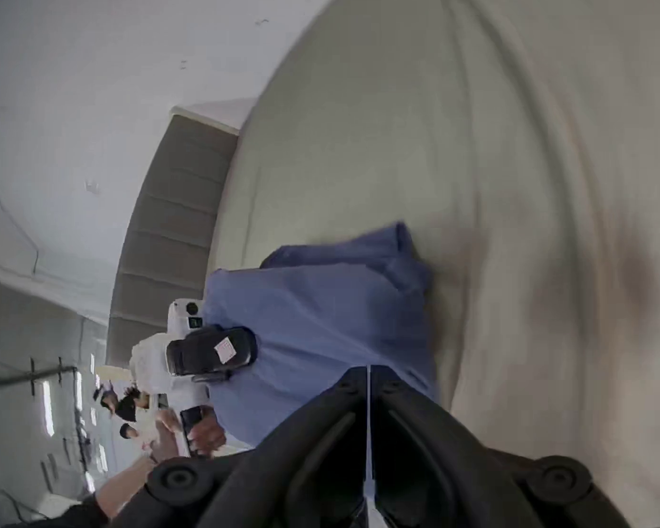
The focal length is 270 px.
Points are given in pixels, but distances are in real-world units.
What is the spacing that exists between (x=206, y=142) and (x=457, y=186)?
4.177 feet

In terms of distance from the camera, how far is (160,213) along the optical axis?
930 millimetres

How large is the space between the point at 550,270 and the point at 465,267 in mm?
51

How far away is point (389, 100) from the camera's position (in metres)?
0.23

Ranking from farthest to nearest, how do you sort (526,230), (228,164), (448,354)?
(228,164) > (448,354) > (526,230)

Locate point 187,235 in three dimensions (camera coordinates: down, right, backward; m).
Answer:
(-0.109, -0.563, -0.974)

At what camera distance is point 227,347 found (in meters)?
0.23

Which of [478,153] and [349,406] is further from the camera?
[478,153]

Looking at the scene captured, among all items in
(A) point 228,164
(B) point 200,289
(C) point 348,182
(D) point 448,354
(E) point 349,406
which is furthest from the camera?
(A) point 228,164

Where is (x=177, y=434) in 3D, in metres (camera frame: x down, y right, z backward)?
(0.213, -0.201, -0.265)

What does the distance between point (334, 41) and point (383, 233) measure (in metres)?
0.49

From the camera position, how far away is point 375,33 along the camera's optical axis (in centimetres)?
29.3

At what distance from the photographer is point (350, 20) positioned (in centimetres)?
39.4

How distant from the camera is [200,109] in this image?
3.589 ft

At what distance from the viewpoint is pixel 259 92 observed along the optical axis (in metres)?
1.03

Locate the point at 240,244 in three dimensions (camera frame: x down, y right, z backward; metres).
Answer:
(-0.042, -0.201, -0.581)

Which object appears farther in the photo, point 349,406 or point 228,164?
point 228,164

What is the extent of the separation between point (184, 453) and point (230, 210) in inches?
26.59

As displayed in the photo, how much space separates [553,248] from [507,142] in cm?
7.2

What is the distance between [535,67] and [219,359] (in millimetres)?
347

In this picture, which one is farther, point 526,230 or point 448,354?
point 448,354

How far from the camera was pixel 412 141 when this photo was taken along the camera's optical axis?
19.9 centimetres

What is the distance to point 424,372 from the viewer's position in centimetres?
15.8
